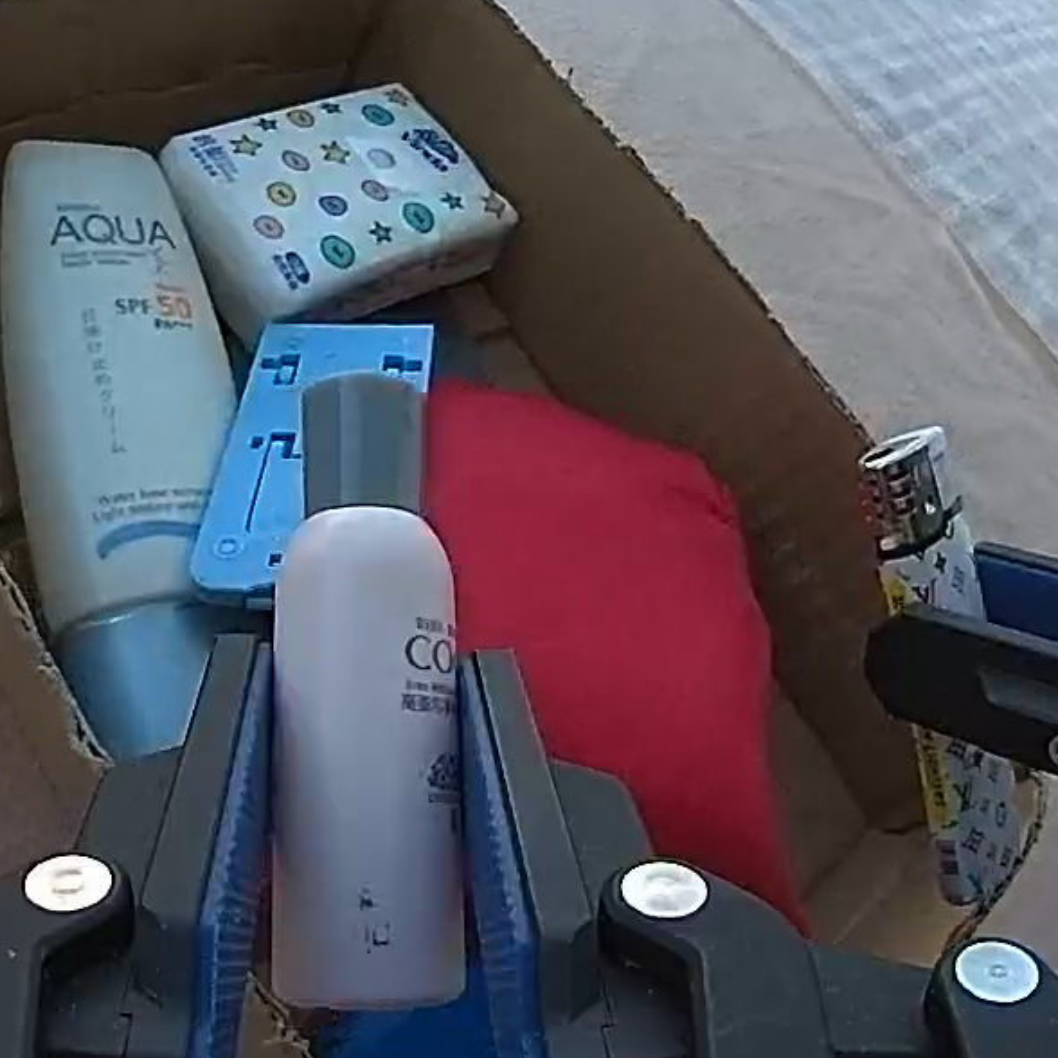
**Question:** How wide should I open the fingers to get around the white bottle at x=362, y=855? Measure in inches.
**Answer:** 0.7

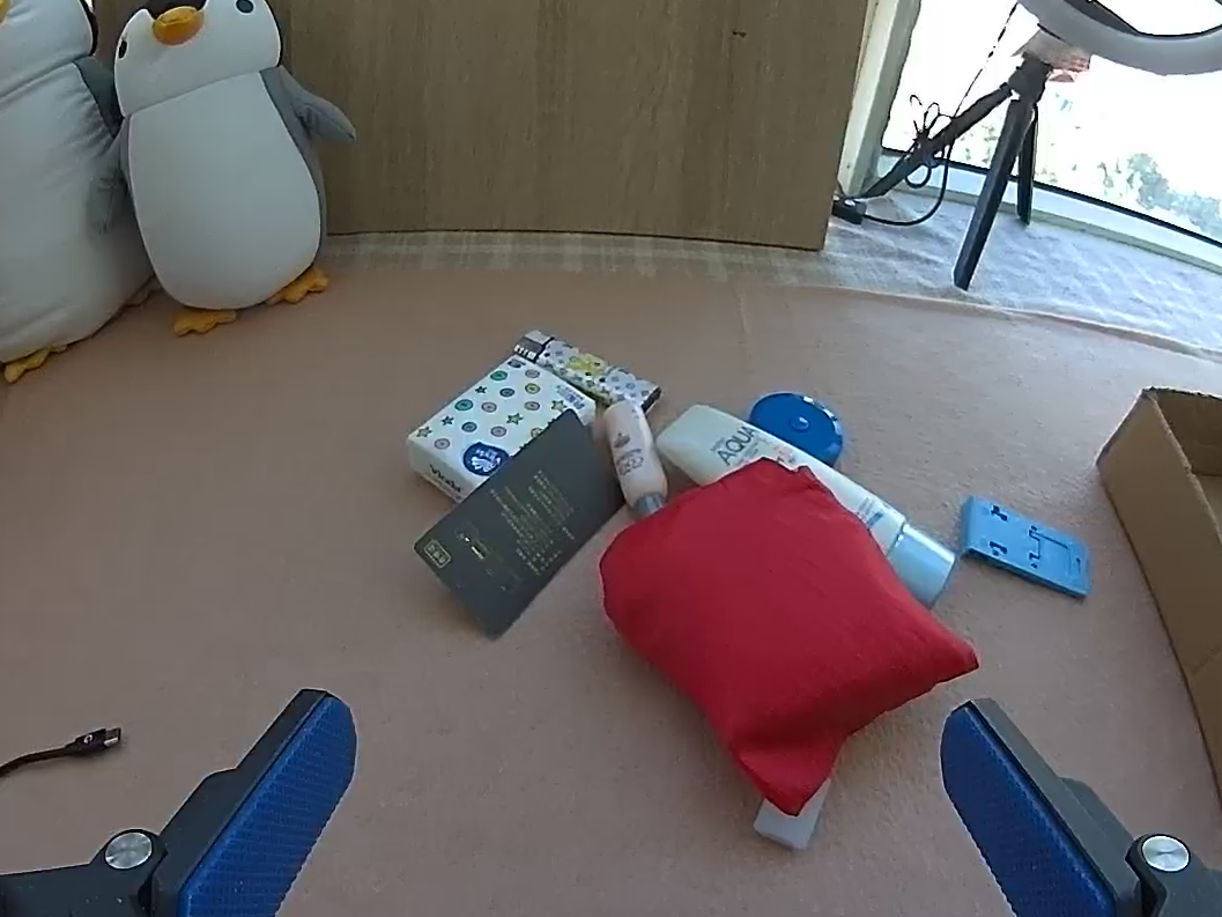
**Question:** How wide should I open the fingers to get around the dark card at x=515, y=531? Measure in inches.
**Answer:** 1.9

